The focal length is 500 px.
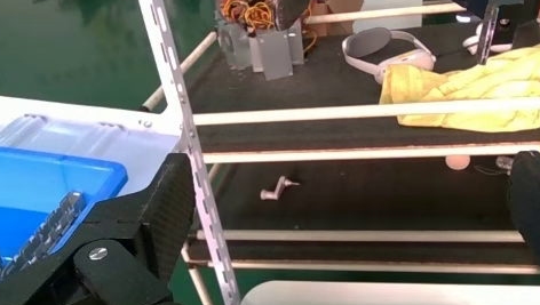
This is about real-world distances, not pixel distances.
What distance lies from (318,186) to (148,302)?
148.3 centimetres

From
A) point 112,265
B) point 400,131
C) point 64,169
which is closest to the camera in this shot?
point 112,265

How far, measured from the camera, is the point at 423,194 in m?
1.438

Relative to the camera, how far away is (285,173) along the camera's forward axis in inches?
65.04

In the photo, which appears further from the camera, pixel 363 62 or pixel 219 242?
pixel 363 62

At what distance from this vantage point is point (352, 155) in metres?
1.155

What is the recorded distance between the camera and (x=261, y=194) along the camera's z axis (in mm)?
1590

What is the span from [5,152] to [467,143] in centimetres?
88.2

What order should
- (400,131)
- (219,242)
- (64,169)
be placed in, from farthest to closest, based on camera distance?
(400,131) → (219,242) → (64,169)

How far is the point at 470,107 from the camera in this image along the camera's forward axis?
3.415 feet

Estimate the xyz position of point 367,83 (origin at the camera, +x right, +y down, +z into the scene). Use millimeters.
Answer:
(269, -187, 1333)

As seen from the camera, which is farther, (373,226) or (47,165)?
(373,226)

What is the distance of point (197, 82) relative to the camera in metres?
1.487

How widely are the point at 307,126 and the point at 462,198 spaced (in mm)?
544

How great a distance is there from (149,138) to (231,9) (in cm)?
94.9

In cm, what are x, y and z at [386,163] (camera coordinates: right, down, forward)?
(38.2, 3.7, 160.0)

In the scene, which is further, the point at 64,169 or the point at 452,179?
the point at 452,179

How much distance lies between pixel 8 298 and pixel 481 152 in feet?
3.592

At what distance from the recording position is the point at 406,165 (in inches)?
61.99

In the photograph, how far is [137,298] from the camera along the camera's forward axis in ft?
0.311

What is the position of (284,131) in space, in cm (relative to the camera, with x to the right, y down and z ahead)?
(3.8, -5.0, 121.1)

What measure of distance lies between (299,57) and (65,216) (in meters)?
1.095

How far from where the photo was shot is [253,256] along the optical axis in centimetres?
137.8
